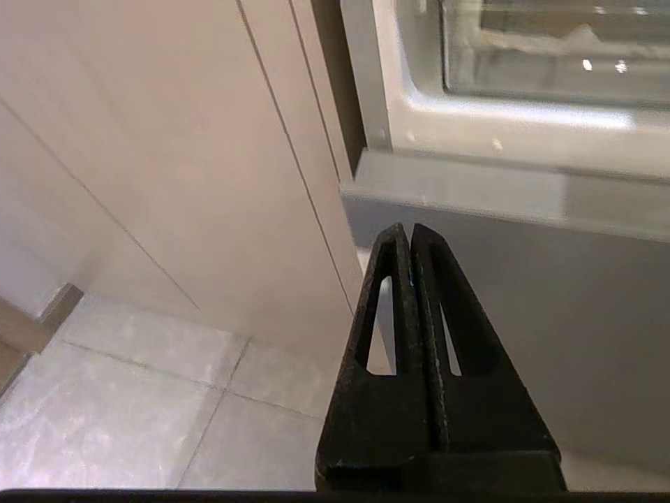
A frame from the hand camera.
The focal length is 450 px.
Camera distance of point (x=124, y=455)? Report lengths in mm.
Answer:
1170 mm
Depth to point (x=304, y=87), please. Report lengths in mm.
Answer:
458 mm
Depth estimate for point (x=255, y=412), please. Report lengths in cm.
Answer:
115.9 cm
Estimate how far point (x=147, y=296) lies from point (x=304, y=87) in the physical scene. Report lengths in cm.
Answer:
99.4 cm
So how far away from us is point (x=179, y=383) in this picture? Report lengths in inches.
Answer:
49.1 in
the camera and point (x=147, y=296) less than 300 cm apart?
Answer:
Yes
